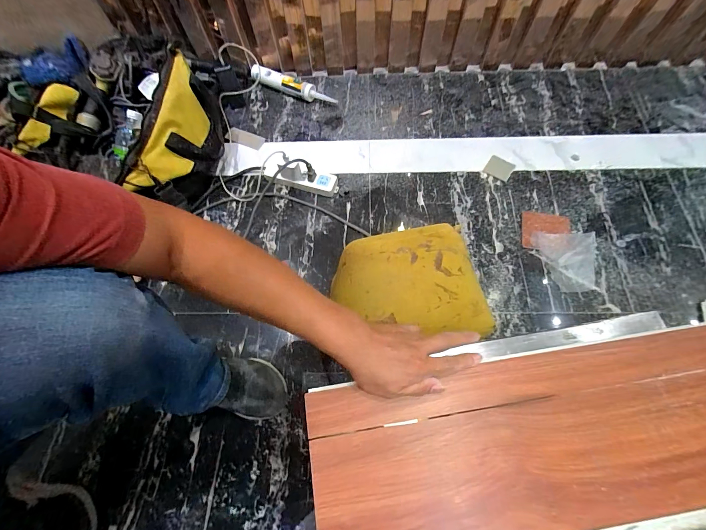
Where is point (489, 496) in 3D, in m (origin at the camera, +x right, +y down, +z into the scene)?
(0.152, 0.256, 0.351)

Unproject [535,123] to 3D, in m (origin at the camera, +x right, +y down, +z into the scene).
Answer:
(0.556, -0.429, 0.961)

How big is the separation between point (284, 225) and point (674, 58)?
4.538 ft

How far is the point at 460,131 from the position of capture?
948 mm

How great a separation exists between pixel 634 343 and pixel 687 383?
0.07m

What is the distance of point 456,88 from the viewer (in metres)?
1.03

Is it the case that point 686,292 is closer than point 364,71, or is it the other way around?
point 686,292

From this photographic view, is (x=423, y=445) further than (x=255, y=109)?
No

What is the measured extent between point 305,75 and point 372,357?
41.55 inches

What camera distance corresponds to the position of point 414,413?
38.6cm

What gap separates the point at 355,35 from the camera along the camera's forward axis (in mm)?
1196

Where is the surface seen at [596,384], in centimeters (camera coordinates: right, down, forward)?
(30.2, 14.8, 39.2)

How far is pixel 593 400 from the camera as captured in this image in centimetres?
38.5

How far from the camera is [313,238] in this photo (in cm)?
82.4

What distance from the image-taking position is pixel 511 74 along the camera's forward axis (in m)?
1.06

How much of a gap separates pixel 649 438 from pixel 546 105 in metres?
0.97

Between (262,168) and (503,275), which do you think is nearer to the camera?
(503,275)

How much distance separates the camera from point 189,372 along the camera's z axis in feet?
1.46

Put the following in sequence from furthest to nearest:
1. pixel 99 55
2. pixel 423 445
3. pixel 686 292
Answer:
pixel 99 55 > pixel 686 292 > pixel 423 445

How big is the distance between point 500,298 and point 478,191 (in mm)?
302

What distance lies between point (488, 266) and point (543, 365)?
1.313ft

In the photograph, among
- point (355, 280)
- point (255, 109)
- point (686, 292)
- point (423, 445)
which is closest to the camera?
point (423, 445)

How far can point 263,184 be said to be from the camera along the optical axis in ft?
2.94
